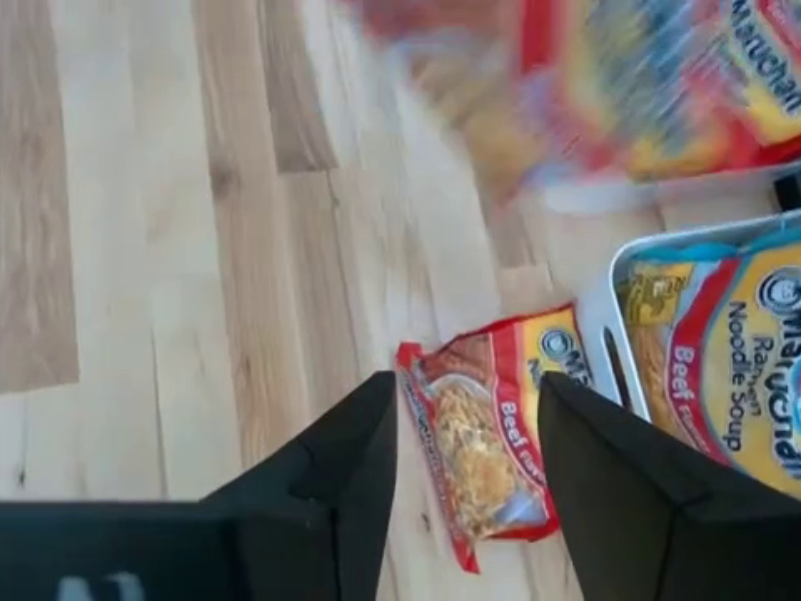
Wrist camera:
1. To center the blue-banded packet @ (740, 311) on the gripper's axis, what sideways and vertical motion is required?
Go 13.7 centimetres right and 3.5 centimetres down.
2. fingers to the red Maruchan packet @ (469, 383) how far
That's about 21.1 centimetres.
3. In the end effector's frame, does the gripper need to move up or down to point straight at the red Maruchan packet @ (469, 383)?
The gripper should go down.
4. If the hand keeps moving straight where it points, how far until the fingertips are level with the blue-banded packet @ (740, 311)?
13.5 centimetres.
